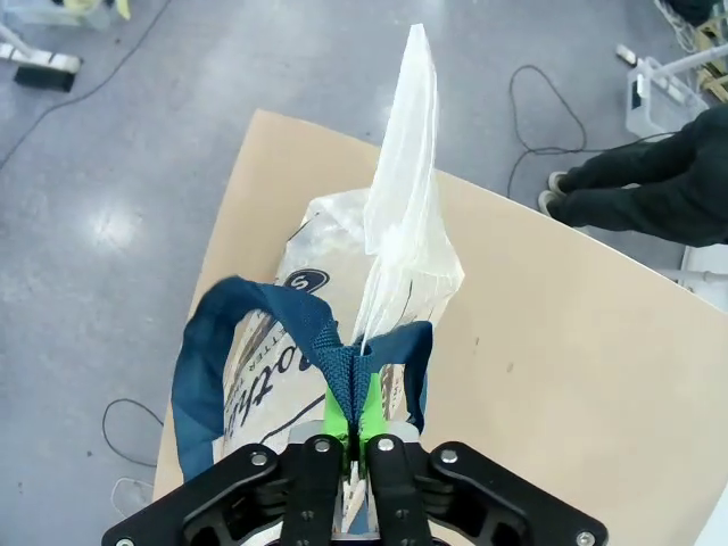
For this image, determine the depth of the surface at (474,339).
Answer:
18.9 in.
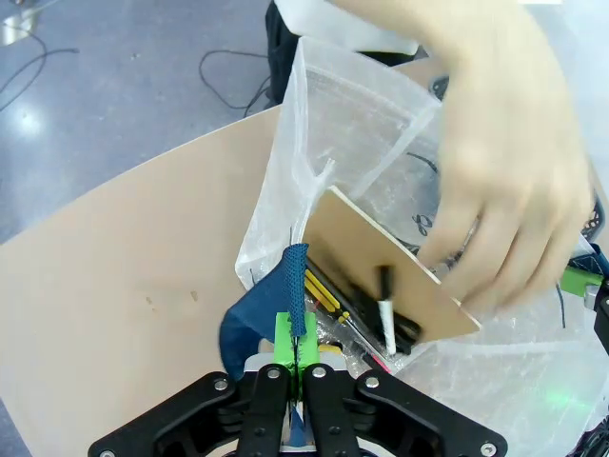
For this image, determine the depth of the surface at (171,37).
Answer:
55.9 in.
